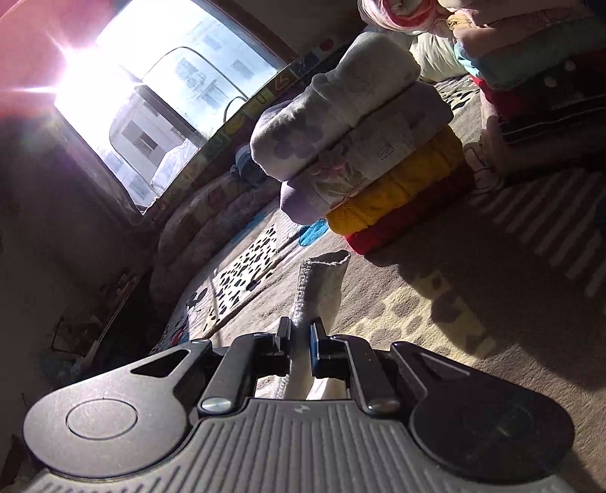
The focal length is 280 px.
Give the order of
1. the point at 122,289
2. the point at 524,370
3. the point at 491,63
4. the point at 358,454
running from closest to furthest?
1. the point at 358,454
2. the point at 524,370
3. the point at 491,63
4. the point at 122,289

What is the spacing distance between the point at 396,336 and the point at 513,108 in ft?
0.91

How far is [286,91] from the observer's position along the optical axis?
1378 millimetres

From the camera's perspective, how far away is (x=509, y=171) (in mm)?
259

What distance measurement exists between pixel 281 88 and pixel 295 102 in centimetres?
132.0

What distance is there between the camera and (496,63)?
174 millimetres

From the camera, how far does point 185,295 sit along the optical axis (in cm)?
116.4

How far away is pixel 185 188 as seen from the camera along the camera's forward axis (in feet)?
5.14

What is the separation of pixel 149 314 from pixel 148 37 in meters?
1.82

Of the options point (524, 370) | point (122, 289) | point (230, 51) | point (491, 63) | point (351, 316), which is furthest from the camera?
point (122, 289)

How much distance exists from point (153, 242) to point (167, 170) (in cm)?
48.8

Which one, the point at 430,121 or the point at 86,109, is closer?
the point at 430,121

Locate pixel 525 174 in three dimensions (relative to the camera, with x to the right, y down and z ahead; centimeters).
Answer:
(26.4, -9.6, 24.1)

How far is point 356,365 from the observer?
77 mm

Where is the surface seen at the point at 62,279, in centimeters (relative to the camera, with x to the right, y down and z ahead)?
(-187.6, 17.9, 163.3)

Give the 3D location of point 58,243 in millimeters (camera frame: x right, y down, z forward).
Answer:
(-1889, -104, 1607)

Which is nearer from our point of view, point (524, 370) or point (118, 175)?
point (524, 370)

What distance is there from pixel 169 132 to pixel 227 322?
4.852 feet

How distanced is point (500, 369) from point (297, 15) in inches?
71.90

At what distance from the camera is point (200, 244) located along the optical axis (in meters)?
1.27

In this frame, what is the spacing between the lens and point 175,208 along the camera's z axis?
159.9 cm

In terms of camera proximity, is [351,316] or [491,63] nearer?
[491,63]

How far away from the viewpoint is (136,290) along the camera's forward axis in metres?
1.59
